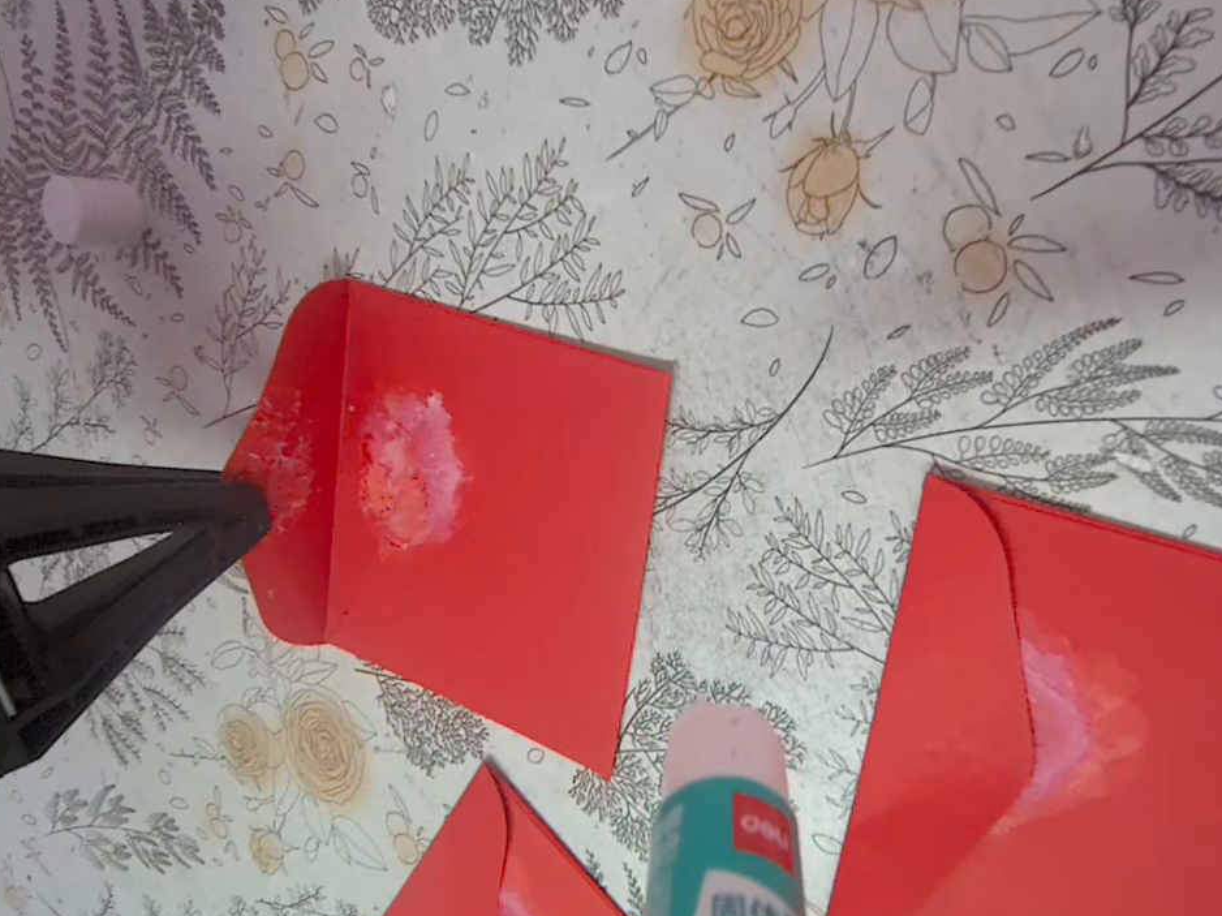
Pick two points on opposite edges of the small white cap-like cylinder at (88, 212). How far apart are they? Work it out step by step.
True span ~ 3.5 cm
Endpoints: (40, 209), (147, 216)
Span in pixels = sqrt((147 - 40)**2 + (216 - 209)**2) = 107 px
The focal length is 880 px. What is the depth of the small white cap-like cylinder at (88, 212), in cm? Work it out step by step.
Depth = focal length * true span / span in pixels = 880 * 3.5 / 107 = 28.8 cm
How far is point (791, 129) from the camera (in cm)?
19.4
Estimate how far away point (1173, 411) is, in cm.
17.2
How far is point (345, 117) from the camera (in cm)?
24.5
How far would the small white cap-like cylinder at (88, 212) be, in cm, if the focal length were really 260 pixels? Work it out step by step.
Depth = focal length * true span / span in pixels = 260 * 3.5 / 107 = 8.5 cm
